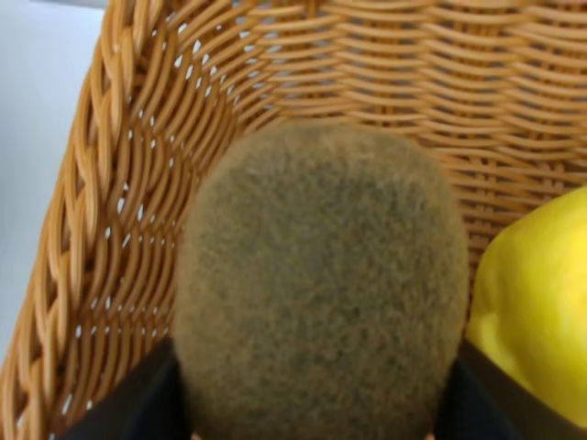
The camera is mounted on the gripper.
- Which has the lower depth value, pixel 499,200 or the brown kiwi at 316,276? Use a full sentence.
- Out of pixel 499,200 and the brown kiwi at 316,276, closest to the camera is the brown kiwi at 316,276.
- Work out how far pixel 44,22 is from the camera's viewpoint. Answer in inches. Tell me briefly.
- In camera coordinates, pixel 44,22 has a depth of 9.5 in.
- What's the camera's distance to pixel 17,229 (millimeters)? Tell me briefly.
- Pixel 17,229 has a depth from the camera of 221 mm.
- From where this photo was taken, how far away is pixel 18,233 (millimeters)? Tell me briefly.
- The depth of pixel 18,233 is 221 mm.
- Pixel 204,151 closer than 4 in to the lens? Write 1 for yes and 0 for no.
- 0
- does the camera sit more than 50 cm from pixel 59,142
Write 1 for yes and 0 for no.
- 0
